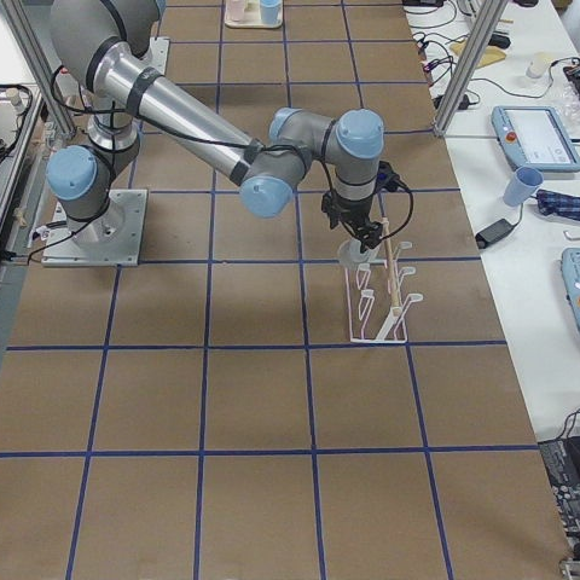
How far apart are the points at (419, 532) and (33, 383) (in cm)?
87.7
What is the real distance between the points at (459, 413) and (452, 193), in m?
0.63
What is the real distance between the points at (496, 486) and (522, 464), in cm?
7.7
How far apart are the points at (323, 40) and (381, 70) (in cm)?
25.8
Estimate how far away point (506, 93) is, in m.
1.62
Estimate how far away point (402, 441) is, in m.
0.95
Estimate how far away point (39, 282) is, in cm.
114.7
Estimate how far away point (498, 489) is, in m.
0.90
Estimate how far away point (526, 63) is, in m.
1.67
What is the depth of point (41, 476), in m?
0.92
